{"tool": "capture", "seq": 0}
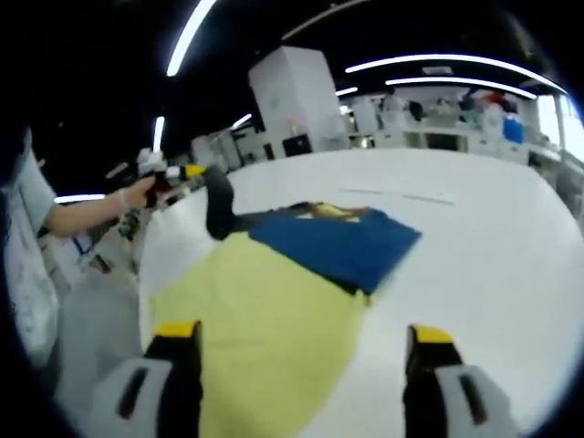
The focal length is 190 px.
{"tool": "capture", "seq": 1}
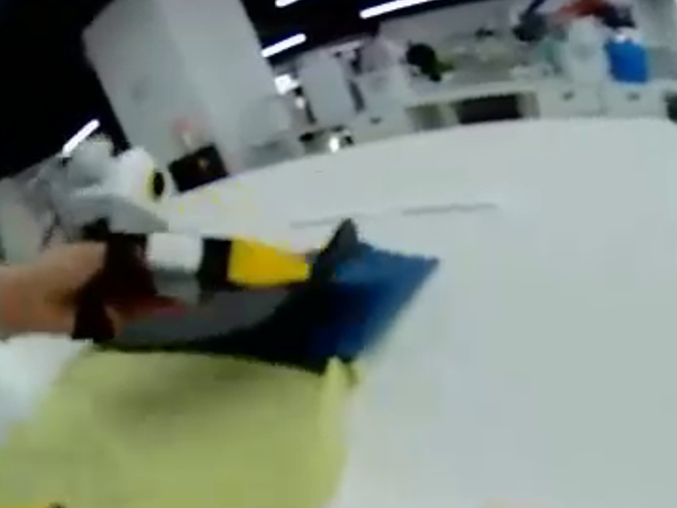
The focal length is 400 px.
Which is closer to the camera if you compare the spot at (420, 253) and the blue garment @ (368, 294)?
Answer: The blue garment @ (368, 294).
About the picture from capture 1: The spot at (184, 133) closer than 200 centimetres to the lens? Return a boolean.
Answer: false
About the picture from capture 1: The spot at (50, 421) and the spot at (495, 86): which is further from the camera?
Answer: The spot at (495, 86).
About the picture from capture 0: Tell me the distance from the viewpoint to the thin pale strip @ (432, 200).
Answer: Estimated at 33.0 centimetres.
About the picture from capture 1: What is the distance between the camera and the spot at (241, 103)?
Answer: Around 300.2 centimetres.
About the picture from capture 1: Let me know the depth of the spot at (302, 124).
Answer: 273.8 centimetres, roughly.
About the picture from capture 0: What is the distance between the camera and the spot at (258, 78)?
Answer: Maybe 244.3 centimetres.
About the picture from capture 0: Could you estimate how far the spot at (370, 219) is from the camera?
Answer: 32.3 centimetres.
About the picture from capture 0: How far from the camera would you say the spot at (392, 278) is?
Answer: About 20.7 centimetres.
